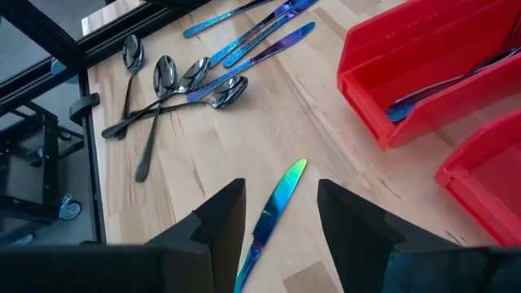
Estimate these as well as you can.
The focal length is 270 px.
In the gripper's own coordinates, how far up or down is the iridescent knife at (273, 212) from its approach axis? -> Move the gripper 11.7 cm down.
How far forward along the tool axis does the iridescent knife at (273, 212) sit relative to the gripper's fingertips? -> 15.1 cm more.
